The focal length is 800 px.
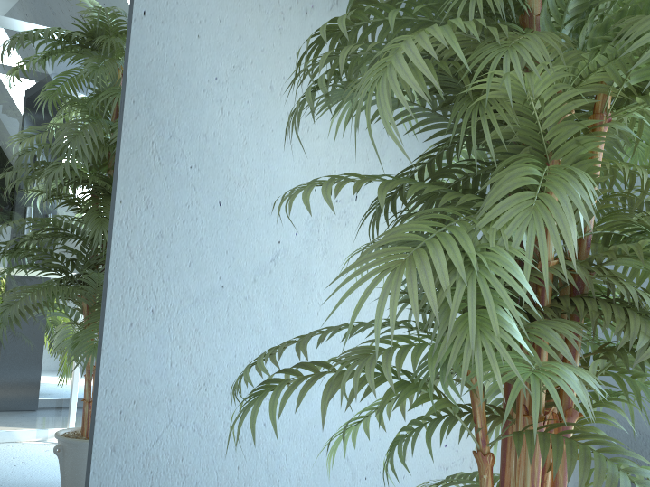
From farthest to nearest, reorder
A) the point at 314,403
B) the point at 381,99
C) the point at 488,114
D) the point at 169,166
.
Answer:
the point at 314,403 → the point at 169,166 → the point at 488,114 → the point at 381,99

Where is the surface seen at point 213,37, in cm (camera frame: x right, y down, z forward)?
(-30, -56, 217)

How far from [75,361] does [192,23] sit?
0.93m

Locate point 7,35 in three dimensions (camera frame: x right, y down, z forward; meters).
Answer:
(-0.74, -0.49, 1.89)

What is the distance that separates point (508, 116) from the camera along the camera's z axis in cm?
120

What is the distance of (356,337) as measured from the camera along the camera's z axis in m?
2.43

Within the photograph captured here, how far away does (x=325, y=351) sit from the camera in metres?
2.37

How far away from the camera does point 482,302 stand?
1.00 metres

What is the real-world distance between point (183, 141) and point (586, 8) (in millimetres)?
1187

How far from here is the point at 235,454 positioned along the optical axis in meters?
2.20

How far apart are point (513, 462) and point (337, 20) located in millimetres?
790

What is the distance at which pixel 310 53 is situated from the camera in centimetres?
129

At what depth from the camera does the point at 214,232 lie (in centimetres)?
217

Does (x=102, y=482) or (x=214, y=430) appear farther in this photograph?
(x=214, y=430)

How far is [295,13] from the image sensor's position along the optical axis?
2.32 m

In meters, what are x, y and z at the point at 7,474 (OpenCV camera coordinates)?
(-0.74, 0.54, 1.89)

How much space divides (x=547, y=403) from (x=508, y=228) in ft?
1.39

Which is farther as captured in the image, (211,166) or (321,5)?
(321,5)

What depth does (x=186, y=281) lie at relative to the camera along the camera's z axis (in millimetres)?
2123

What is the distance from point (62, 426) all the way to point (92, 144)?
69cm

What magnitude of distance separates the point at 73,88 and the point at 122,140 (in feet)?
0.56

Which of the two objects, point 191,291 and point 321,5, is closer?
point 191,291

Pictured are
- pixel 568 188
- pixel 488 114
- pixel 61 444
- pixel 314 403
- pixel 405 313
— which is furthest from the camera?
pixel 405 313
